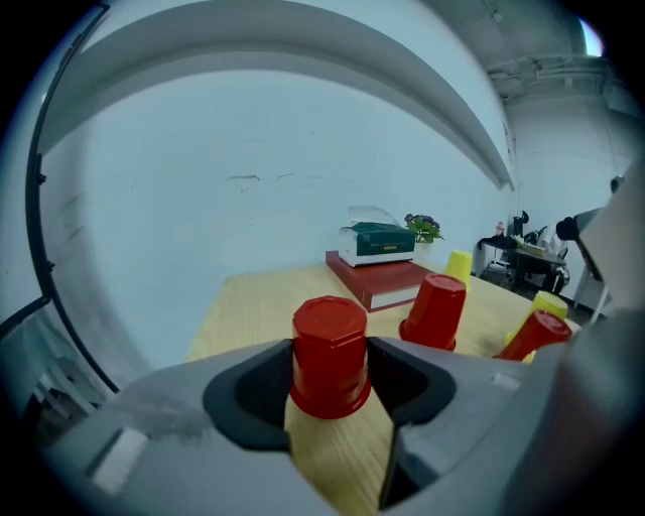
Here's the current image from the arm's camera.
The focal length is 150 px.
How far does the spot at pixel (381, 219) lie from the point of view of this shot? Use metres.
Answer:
It's roughly 0.322 m from the lens.
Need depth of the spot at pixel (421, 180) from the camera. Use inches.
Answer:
The depth is 21.1 in.
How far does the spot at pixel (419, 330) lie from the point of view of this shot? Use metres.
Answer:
The depth is 0.140 m.
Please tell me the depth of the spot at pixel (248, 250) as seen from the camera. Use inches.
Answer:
Estimated at 14.3 in.
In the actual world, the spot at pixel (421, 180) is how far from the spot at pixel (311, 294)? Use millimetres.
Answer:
Around 646 mm, point to point.
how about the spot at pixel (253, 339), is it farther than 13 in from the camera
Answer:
No.
